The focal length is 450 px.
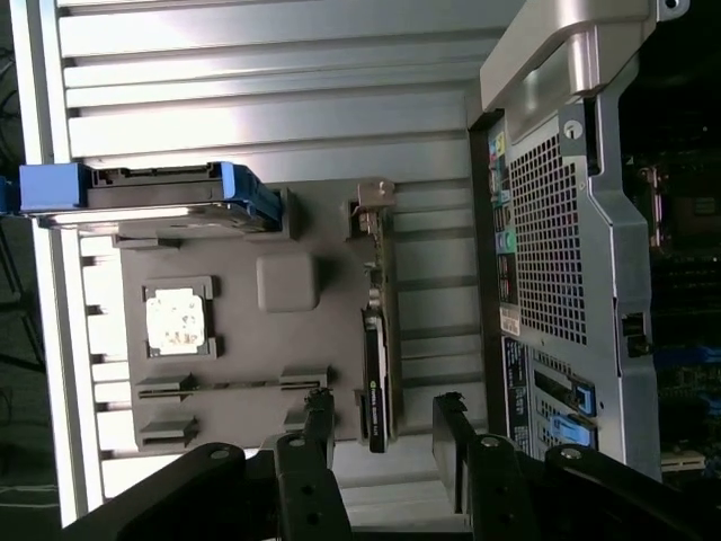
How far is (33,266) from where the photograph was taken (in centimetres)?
117.4

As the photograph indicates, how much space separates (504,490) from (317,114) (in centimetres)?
32.6

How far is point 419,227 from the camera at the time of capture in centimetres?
35.9

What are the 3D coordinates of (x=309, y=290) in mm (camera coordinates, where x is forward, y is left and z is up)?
(214, 24, -7)

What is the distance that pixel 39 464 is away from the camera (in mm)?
1240

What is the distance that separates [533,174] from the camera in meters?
0.27

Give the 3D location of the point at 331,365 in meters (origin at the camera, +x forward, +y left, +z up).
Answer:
(0.356, 0.022, -0.072)

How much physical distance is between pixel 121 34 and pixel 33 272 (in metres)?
1.08

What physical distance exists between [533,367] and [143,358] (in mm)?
300

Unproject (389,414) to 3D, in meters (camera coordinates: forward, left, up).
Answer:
(0.283, -0.019, -0.088)

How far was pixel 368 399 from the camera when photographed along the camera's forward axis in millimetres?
283

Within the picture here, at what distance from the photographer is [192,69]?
355 millimetres

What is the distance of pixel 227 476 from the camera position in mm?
93

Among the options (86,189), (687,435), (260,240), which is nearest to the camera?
(86,189)

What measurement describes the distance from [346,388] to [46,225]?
0.23m

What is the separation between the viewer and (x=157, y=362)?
33.9 cm

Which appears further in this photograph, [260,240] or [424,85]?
[424,85]

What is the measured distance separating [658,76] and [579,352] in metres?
0.24

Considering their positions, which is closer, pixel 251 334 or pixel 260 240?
pixel 260 240

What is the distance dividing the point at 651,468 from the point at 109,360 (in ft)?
1.23

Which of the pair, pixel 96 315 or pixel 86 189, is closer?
pixel 86 189

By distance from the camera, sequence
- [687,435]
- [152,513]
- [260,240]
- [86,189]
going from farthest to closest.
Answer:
[687,435] → [260,240] → [86,189] → [152,513]

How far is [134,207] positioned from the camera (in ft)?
0.66
